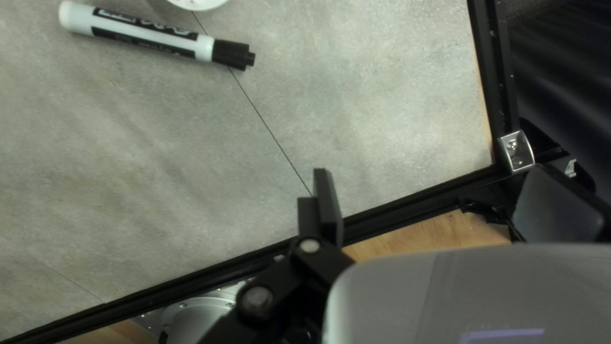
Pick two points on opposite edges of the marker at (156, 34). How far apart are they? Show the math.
Real size ≈ 1.5 cm
Edges: (153, 49), (159, 24)
Size in the image = √((159 − 153)² + (49 − 24)²) = 26 px
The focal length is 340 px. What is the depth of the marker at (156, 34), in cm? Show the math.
Depth = focal length × real size / size in the image = 340 × 1.5 / 26 = 19.6 cm
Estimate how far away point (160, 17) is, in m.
0.217
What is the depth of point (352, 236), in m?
0.323
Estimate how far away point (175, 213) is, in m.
0.315
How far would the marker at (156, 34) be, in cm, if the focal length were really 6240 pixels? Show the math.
Depth = focal length × real size / size in the image = 6240 × 1.5 / 26 = 360.0 cm
